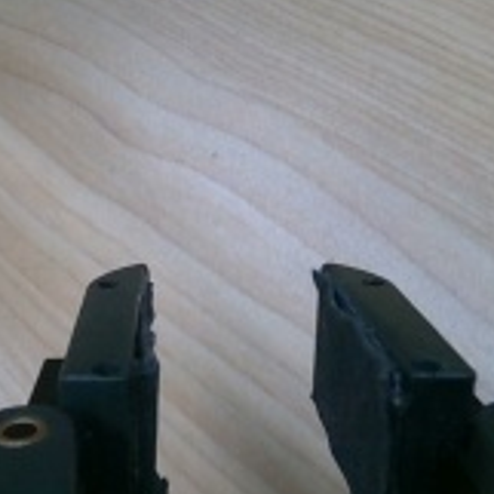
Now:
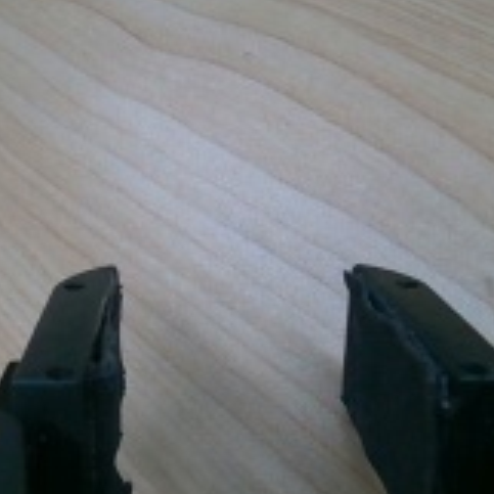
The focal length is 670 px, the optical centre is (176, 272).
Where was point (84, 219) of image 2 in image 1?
[60, 319]
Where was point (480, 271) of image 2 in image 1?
hidden
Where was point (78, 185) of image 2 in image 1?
[56, 285]
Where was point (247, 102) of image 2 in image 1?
[210, 205]
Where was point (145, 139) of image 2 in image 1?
[117, 240]
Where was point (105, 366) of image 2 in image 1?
on the gripper
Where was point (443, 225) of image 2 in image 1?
hidden
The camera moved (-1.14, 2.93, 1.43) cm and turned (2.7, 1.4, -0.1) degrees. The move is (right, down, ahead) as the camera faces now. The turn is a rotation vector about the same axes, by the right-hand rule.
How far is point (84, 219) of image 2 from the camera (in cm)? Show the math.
Match in image 1: (60, 319)
Lens distortion: small
Corrected for the turn = (60, 319) rotated by (-2.7, -1.4, 0.1) degrees = (42, 351)
Disparity in y = 351 - 219 = 132 px
Pixels from centre = 351 - 272 = 79 px
Depth = (focal length * move down - pixels from centre * move ahead) / disparity = (670 * 2.93 - 79 * 1.43) / 132 = (1963.1 - 112.97) / 132 = 1850.13 / 132 = 14.0 cm
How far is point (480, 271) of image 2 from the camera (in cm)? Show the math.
Match in image 1: hidden, so can't triangulate
Estimated depth: about 12.1 cm
